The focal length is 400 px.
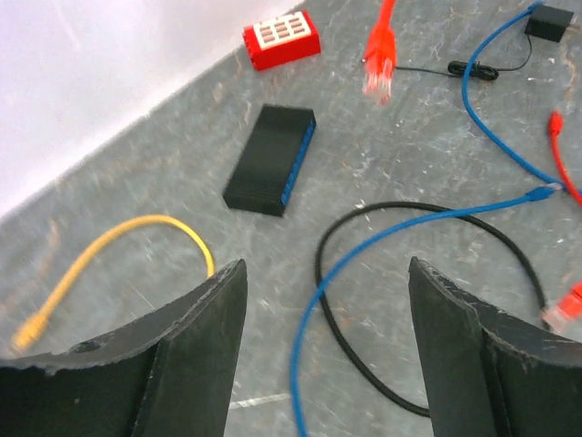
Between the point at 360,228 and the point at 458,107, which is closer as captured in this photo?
the point at 360,228

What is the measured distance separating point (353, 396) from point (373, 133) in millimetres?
299

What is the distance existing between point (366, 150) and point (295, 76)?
0.17 m

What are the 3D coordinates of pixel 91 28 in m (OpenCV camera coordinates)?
(-0.232, -0.223, 0.494)

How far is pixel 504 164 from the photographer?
16.58 inches

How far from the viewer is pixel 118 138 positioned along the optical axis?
0.56m

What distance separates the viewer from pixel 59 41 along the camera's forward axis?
47.9 cm

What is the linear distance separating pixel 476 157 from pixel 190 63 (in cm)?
42.3

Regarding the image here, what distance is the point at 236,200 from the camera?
0.45 meters

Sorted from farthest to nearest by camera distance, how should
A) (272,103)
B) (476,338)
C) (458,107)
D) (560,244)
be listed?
(272,103)
(458,107)
(560,244)
(476,338)

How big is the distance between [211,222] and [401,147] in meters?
0.24

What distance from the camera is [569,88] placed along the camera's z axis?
458mm

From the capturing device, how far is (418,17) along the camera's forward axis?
0.58 m

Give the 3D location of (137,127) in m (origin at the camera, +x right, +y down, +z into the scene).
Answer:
(-0.206, -0.123, 0.567)

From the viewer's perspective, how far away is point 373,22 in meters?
0.59

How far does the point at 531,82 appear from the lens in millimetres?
474

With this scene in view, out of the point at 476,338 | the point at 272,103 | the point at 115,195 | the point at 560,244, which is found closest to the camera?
the point at 476,338

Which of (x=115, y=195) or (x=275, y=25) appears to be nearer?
(x=115, y=195)

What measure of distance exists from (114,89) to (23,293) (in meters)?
0.27

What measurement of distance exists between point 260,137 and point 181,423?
0.41m

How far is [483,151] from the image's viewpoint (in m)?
0.43

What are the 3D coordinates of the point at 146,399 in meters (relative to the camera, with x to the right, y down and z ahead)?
(-0.024, 0.031, 0.071)

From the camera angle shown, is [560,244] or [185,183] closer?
[560,244]
